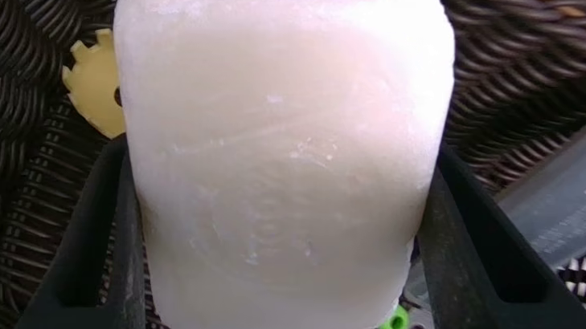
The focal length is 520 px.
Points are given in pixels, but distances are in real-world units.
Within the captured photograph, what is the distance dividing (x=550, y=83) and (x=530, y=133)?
0.113ft

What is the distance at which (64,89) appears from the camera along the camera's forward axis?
202mm

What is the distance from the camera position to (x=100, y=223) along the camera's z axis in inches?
3.40

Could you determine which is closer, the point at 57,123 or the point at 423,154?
the point at 423,154

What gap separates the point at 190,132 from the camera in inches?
3.47

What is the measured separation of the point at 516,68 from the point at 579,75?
0.062 feet

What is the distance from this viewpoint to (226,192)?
94mm

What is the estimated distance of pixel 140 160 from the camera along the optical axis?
0.091 metres

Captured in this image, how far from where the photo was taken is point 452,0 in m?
0.169

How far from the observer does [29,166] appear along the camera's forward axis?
0.640 feet

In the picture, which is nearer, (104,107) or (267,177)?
(267,177)

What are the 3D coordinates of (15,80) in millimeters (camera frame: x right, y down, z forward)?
(-98, -30, 173)

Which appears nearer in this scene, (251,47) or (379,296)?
(251,47)

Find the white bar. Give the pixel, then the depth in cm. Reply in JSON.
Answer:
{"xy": [276, 145], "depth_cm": 9.1}

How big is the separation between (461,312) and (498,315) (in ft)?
0.038

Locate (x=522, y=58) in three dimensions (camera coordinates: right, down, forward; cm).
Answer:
(7.7, -3.6, 18.4)

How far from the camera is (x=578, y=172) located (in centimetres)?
18.6

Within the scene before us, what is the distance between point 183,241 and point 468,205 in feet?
0.173
